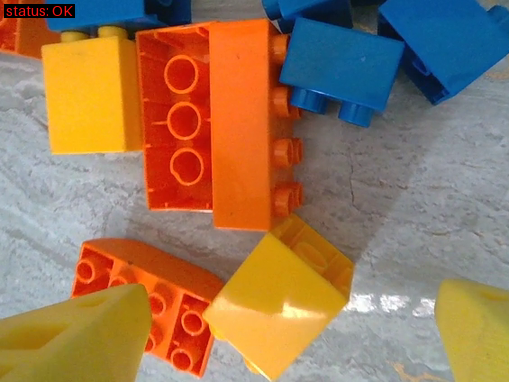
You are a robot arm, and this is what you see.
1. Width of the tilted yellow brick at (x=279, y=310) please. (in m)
0.031 meters
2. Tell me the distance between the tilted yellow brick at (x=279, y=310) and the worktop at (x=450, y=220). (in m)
0.067 meters
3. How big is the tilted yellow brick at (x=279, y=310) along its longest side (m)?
0.048 meters
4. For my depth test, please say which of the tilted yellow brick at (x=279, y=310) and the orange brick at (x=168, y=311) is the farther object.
the orange brick
